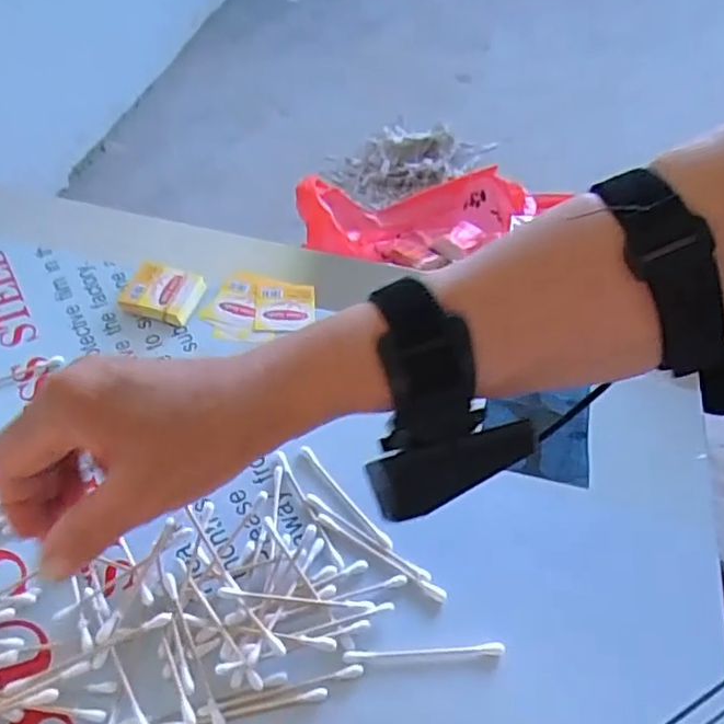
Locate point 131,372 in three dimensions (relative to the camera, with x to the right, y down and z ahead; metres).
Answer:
(-0.089, 0.004, 0.251)

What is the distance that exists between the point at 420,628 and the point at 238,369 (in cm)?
15.3

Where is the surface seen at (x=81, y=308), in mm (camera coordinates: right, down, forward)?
(-185, -36, 428)

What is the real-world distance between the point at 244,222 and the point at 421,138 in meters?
0.399

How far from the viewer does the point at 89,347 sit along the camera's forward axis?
0.405 meters

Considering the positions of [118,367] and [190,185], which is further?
[190,185]

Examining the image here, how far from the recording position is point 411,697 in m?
0.297

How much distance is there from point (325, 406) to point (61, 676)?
6.49 inches

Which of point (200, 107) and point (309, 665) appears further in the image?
point (200, 107)

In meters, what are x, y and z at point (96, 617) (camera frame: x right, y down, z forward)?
(-0.122, 0.118, 0.296)

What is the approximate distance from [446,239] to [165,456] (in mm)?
821

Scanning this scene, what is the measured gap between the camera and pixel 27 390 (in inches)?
15.05

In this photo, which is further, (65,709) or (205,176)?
(205,176)

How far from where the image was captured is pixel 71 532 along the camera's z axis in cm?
24.4

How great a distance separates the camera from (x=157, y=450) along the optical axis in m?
0.240

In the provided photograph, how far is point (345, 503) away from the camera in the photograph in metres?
0.352

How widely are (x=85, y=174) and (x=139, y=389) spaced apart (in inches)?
45.93

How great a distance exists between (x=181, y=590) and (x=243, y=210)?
3.943ft

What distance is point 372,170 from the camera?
131.7 cm

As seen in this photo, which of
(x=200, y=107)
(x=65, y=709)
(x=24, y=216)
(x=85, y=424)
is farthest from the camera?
(x=200, y=107)

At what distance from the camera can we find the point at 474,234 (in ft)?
3.481

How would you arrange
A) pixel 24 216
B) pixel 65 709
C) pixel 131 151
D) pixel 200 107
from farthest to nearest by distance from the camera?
pixel 200 107 → pixel 131 151 → pixel 24 216 → pixel 65 709

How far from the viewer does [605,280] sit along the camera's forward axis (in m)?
0.259
